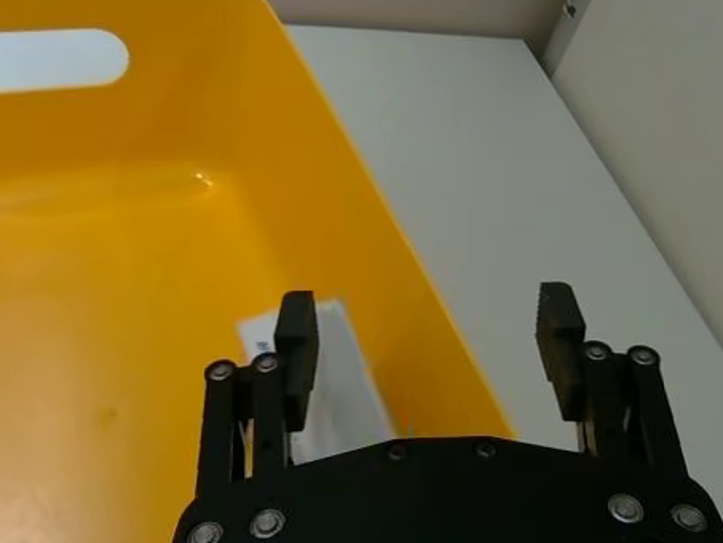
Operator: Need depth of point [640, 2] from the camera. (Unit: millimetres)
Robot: Maybe 440 mm.
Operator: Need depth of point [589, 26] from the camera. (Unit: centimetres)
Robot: 49.0 cm, roughly.
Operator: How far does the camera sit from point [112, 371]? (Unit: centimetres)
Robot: 28.6 cm, roughly.
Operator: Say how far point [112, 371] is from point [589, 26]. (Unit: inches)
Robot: That's roughly 17.1 in.
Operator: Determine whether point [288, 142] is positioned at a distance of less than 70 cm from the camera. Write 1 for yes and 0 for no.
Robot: 1
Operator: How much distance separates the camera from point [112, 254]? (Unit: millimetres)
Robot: Around 318 mm.
